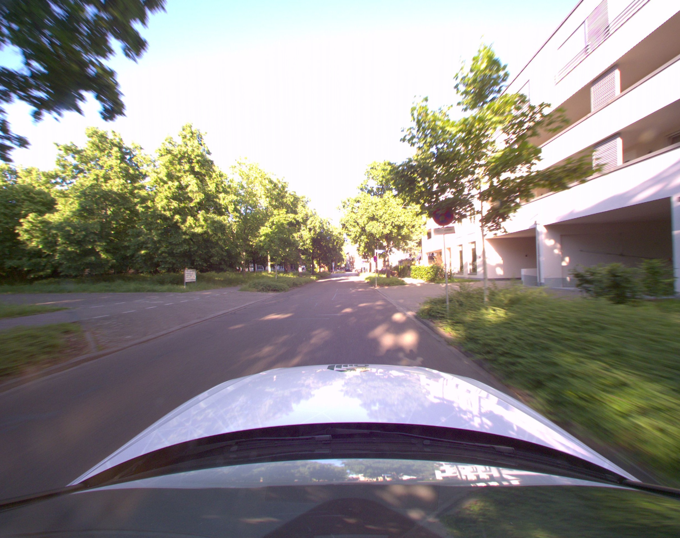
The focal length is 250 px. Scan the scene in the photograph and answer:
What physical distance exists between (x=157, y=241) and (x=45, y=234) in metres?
9.19

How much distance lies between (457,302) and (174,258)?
18671 mm

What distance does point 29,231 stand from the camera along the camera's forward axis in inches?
739

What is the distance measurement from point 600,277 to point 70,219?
106 feet

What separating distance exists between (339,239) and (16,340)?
45.7 metres

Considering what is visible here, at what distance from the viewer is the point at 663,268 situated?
8387 mm

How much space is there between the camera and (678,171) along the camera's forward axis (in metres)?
8.75

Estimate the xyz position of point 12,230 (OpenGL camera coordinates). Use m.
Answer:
(-26.80, 2.93, -20.50)

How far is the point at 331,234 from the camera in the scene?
136 feet

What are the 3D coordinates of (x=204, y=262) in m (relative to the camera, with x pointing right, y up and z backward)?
(-11.25, 0.38, -20.43)

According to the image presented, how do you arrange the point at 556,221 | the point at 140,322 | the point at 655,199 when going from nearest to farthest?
the point at 140,322, the point at 655,199, the point at 556,221

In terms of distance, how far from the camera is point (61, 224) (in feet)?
59.4

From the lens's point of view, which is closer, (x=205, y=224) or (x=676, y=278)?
(x=676, y=278)

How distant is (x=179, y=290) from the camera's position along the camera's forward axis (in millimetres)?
16549

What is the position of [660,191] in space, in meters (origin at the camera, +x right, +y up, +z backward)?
(11.50, 2.71, -9.27)

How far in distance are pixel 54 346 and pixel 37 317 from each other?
517 cm

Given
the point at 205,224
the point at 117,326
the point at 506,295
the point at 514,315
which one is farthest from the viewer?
the point at 205,224

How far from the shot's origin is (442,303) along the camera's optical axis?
24.5 feet

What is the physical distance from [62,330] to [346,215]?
62.3 feet

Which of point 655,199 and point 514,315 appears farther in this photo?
point 655,199

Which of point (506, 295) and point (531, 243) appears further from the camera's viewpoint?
point (531, 243)

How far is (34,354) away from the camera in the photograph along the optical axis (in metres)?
4.28

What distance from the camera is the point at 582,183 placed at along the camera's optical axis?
5.95 m
